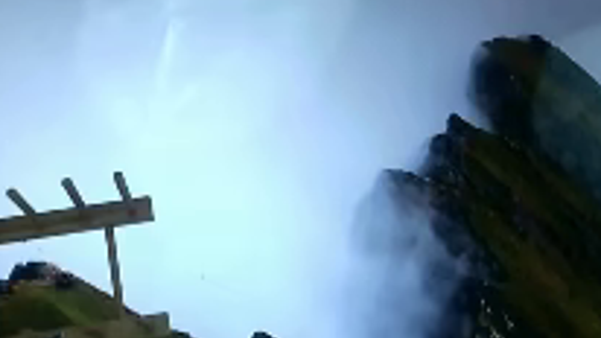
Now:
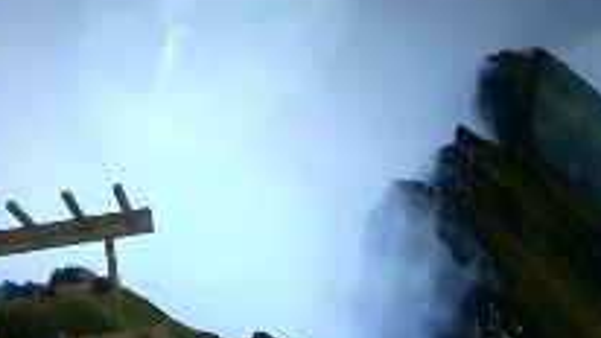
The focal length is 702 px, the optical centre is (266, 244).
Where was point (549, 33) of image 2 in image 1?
[544, 26]
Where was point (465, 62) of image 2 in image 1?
[460, 55]
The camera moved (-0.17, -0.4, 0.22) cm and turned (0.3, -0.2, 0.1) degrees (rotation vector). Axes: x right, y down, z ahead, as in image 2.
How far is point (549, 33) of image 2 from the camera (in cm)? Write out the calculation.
In image 1: (544, 26)
Lens distortion: small
With the camera's turn undone = (544, 26) rotated by (-0.3, 0.2, -0.1) degrees = (546, 29)
Shift in y = 29 - 33 = -4 px, too small to triangulate
Depth ≈ 60.8 cm
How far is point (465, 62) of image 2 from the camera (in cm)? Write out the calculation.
In image 1: (460, 55)
Lens distortion: small
With the camera's turn undone = (460, 55) rotated by (-0.3, 0.2, -0.1) degrees = (462, 58)
Shift in y = 58 - 62 = -4 px, too small to triangulate
Depth ≈ 60.9 cm
